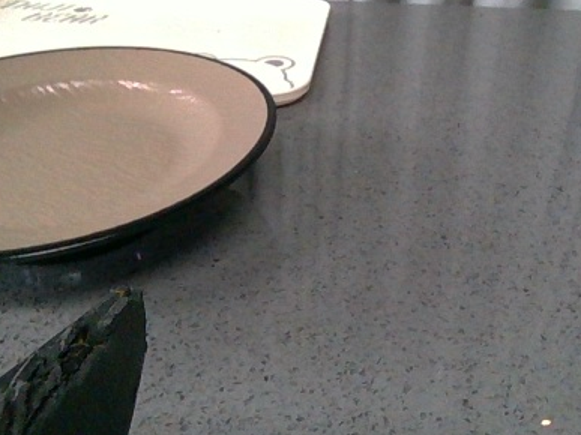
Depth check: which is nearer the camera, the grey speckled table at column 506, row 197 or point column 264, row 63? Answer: grey speckled table at column 506, row 197
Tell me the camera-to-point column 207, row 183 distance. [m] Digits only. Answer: 0.259
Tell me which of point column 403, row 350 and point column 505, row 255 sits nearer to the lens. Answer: point column 403, row 350
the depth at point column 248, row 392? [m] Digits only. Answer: 0.230
